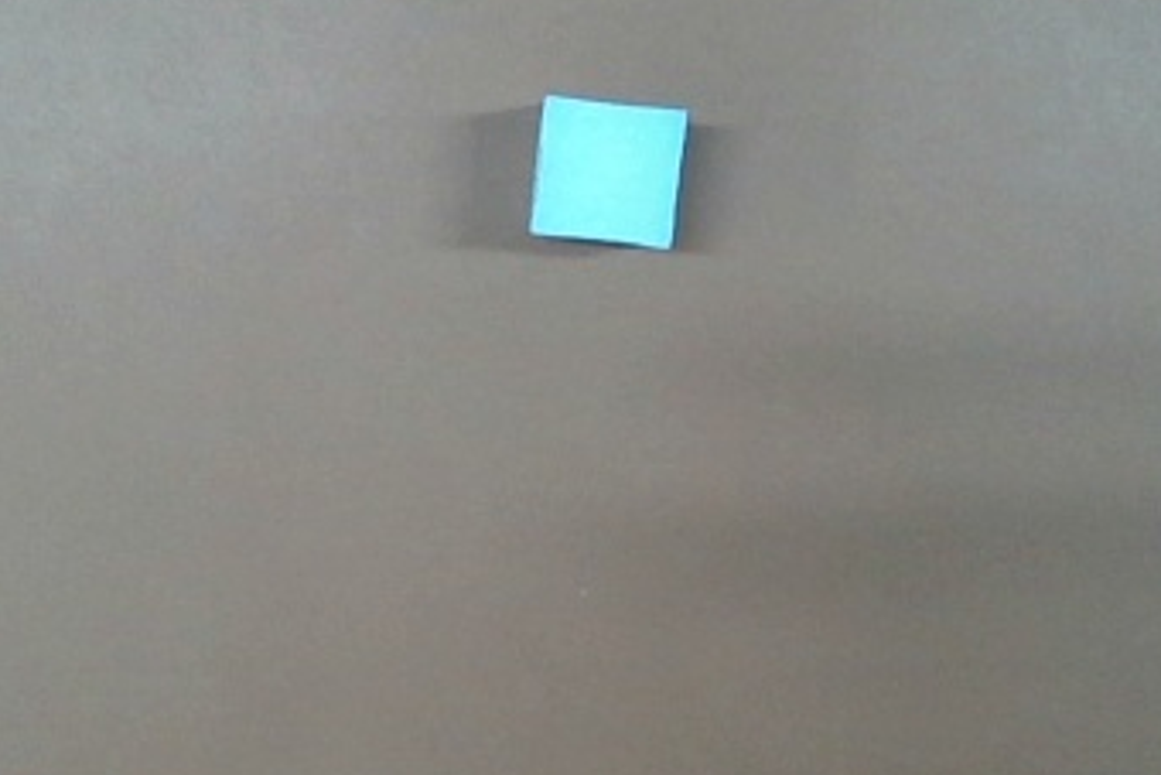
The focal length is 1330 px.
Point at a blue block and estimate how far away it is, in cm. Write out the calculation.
Location: (606, 165)
Edge pixels: (536, 164), (678, 181)
Size in pixels = sqrt((678 - 536)^2 + (181 - 164)^2) = 143 px
Real size ≈ 6.2 cm
Distance from the camera = focal length * real size / size in pixels = 1330 * 6.2 / 143 = 57.7 cm
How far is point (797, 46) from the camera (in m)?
0.624
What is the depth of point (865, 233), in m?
0.638
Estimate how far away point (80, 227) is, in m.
0.633
